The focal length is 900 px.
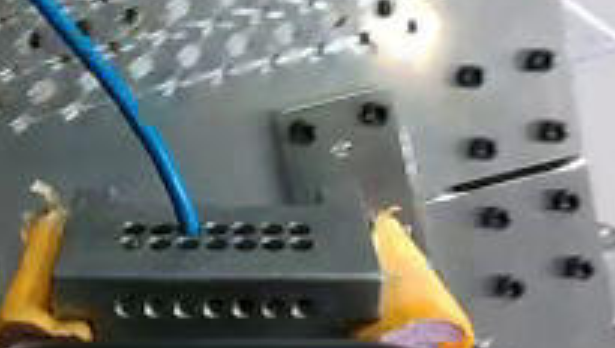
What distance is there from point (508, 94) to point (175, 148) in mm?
139

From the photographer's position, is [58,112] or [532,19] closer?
[58,112]

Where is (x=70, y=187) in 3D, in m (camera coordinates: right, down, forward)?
(-0.094, 0.006, 0.351)

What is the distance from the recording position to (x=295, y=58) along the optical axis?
36.2 cm

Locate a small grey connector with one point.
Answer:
(217, 262)

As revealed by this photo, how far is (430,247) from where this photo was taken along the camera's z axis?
0.39 m

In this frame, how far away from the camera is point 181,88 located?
35.4cm

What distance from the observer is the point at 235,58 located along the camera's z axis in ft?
1.17

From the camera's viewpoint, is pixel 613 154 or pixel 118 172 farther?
pixel 613 154

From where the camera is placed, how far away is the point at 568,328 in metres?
0.41

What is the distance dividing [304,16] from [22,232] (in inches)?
5.57

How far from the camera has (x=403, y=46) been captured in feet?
1.22

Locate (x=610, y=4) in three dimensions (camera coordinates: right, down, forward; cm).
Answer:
(13.3, -7.6, 41.8)

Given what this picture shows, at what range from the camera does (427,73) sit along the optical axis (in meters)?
0.37

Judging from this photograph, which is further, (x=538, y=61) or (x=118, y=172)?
(x=538, y=61)

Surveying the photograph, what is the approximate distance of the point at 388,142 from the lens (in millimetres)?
369

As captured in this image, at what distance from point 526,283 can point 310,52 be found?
13.5cm

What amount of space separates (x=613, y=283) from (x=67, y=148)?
0.811 ft
